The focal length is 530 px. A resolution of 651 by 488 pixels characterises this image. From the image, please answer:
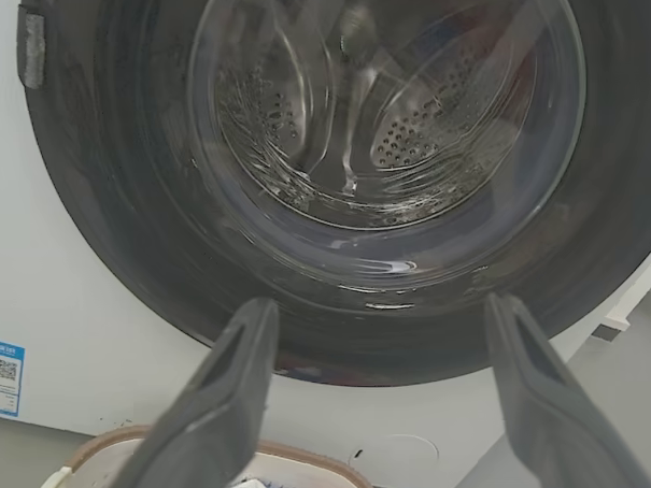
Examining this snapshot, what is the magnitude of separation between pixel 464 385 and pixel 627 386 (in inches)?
33.74

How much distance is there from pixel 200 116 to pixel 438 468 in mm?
506

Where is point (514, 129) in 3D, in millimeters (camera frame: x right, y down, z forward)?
(162, -99, 443)

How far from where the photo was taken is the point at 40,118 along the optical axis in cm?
38.7

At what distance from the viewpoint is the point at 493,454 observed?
0.836m

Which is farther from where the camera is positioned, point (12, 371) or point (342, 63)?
point (12, 371)

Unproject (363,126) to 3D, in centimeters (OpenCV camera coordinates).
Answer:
(3.3, -10.2, 46.4)

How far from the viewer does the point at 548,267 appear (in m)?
0.446

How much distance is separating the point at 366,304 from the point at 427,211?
0.360 ft

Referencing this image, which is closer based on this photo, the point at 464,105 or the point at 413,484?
the point at 464,105

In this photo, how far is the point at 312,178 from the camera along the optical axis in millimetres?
490

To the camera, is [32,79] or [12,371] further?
[12,371]

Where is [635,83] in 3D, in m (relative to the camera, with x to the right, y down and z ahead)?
(0.226, -0.120, 0.364)

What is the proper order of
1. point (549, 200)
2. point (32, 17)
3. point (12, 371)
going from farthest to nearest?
1. point (12, 371)
2. point (549, 200)
3. point (32, 17)

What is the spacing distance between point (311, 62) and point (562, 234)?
254mm

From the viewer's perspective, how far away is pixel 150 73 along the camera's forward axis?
15.75 inches

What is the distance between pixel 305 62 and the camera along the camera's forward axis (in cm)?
43.5

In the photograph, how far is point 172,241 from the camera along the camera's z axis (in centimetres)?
45.0

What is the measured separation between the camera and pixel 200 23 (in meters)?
0.400

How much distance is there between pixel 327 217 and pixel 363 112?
10.5cm

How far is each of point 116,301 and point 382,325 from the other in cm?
24.3

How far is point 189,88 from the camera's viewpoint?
1.395 feet

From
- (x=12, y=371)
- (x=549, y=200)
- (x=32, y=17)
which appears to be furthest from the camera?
(x=12, y=371)
